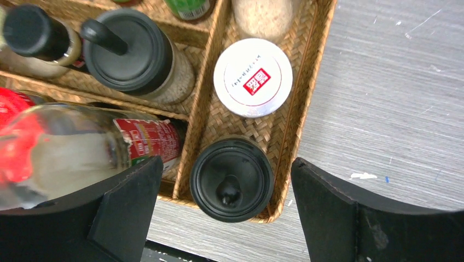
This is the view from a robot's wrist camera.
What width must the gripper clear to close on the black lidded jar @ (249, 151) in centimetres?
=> 6.2 cm
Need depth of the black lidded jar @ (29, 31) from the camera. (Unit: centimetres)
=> 18.1 cm
